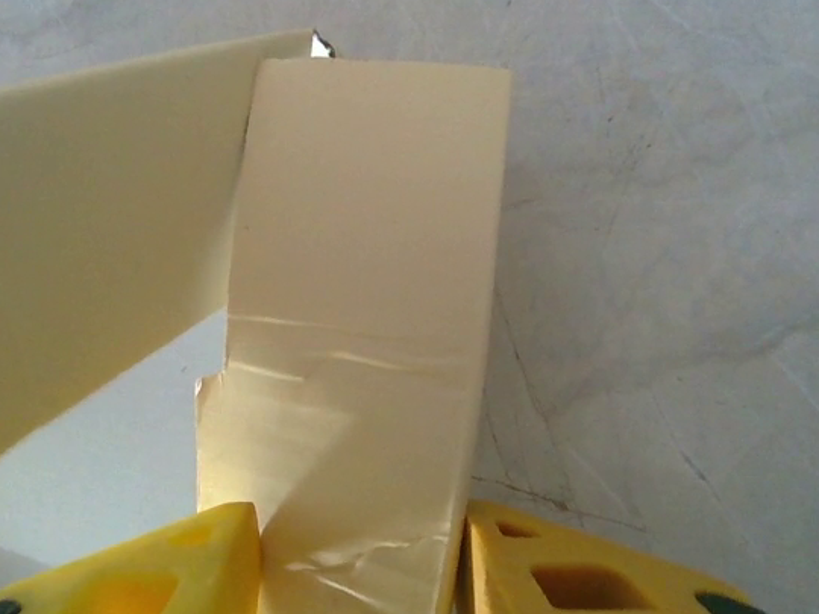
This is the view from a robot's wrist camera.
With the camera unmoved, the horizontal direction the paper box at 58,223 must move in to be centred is right.
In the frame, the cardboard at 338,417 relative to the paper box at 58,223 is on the right.
